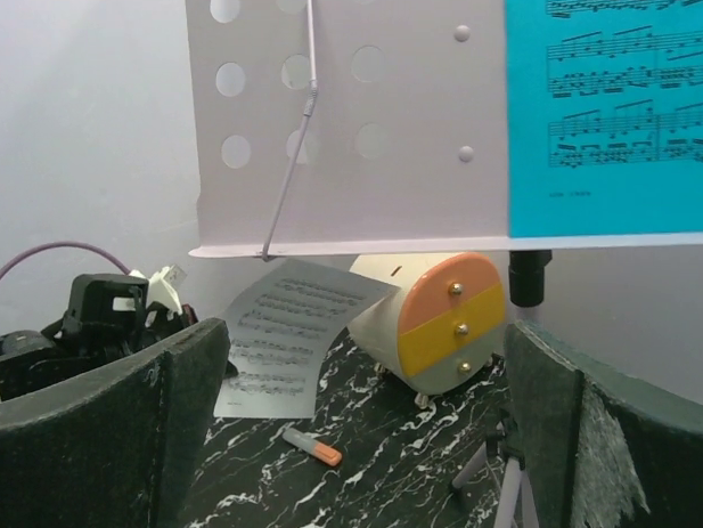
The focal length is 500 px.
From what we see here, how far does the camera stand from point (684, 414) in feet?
0.230

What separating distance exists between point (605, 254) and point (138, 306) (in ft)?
2.093

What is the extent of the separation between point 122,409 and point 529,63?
9.74 inches

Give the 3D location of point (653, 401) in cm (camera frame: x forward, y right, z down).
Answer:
(7.7, 5.0, 2.3)

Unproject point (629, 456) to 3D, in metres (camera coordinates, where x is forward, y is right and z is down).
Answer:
(0.070, 0.042, 0.029)

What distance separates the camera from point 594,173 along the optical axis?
0.819ft

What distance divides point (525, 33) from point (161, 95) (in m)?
0.744

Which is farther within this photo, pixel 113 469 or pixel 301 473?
pixel 301 473

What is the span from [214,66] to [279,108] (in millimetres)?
48

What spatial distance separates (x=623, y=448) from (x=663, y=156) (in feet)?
0.722

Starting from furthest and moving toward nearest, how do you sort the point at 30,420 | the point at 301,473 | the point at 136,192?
the point at 136,192, the point at 301,473, the point at 30,420

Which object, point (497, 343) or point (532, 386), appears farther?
point (497, 343)

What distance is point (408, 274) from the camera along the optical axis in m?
0.756

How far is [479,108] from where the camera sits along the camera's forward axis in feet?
0.866

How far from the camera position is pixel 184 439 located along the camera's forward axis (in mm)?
120

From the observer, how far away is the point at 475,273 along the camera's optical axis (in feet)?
2.546

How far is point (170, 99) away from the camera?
34.01 inches

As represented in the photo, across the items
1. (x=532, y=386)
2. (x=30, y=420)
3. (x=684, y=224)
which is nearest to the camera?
(x=30, y=420)

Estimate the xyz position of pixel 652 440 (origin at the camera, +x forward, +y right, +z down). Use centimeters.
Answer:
(6.4, 4.1, 2.4)

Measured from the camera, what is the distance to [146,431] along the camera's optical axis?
102 mm

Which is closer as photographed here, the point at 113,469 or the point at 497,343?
the point at 113,469

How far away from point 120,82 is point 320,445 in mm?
652

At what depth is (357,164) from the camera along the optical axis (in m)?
0.286
